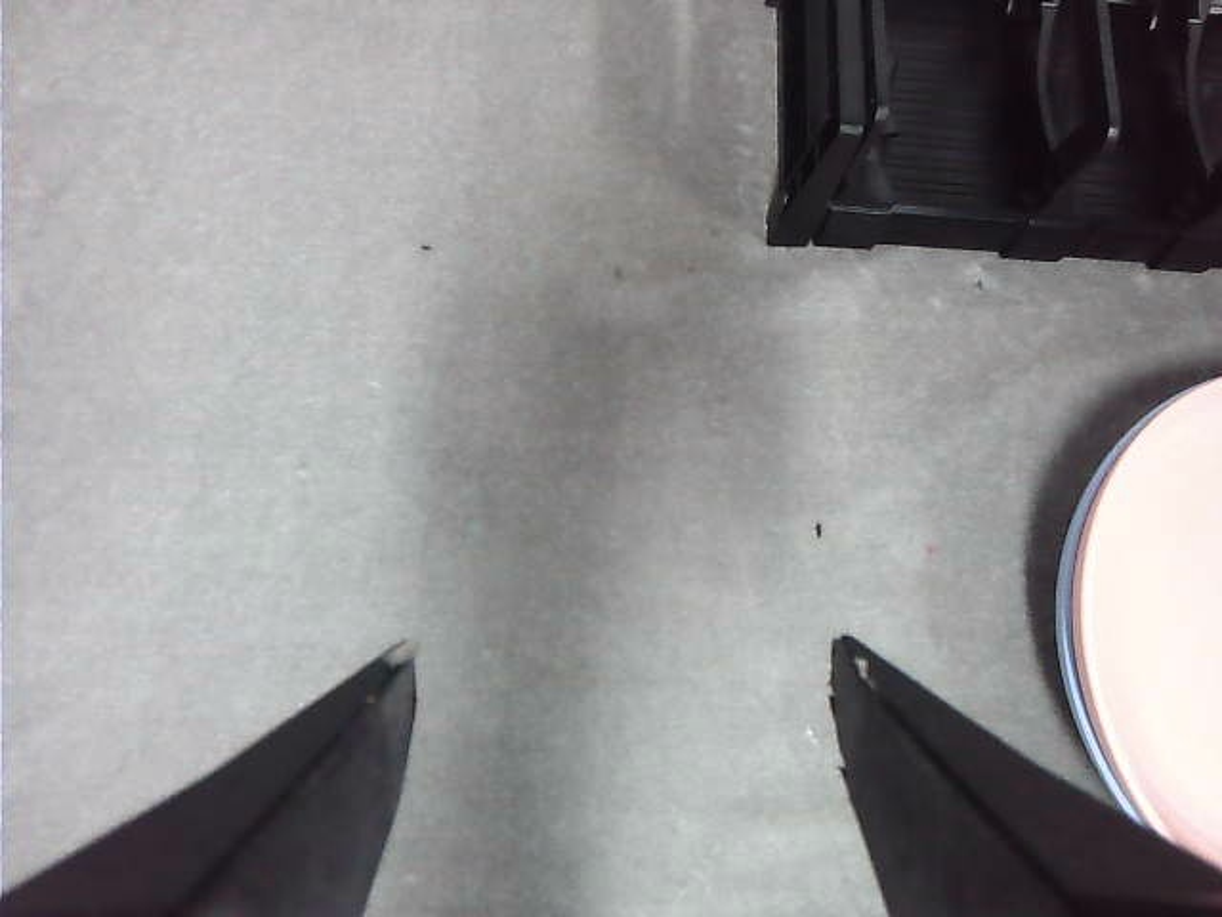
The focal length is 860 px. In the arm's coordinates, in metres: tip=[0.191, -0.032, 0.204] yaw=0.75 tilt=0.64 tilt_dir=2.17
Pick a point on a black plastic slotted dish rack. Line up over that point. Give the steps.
Black plastic slotted dish rack: at (1020, 128)
Going straight down, the gripper lands at: (572, 690)
Offset right in the picture ≈ 0.180 m
Offset up in the picture ≈ 0.221 m
Picture right, in the arm's axes = (cos(yaw), sin(yaw)) = (cos(0.75), sin(0.75)) = (0.732, 0.682)
Picture up, in the arm's axes = (-sin(yaw), cos(yaw)) = (-0.682, 0.732)
Move = offset right × picture right + offset up × picture up = 0.180 × (0.732, 0.682) + 0.221 × (-0.682, 0.732) = (-0.019, 0.285) m
Goal = tip + move = (0.191, -0.032) + (-0.019, 0.285) = (0.172, 0.253) m
Distance to move = √((-0.019)² + 0.285²) = 0.286 m
Lined up before the move (within 0.02 m)? 0.286 ≥ 0.02, so no
